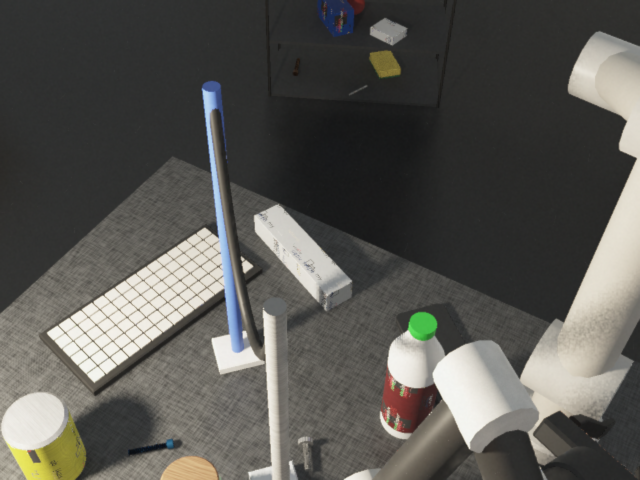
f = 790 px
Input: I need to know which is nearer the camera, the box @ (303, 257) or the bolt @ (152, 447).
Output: the bolt
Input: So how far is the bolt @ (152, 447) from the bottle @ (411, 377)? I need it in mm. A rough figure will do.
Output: 339 millimeters
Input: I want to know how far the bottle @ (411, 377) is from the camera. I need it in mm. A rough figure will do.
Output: 903 millimeters
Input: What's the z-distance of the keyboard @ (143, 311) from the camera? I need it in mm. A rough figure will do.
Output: 1115 millimeters
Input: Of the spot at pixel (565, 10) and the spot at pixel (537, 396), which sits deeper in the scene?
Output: the spot at pixel (565, 10)
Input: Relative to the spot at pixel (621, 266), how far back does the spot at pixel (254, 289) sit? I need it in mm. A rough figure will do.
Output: 394 millimeters
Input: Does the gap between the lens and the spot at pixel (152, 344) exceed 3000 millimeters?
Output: no
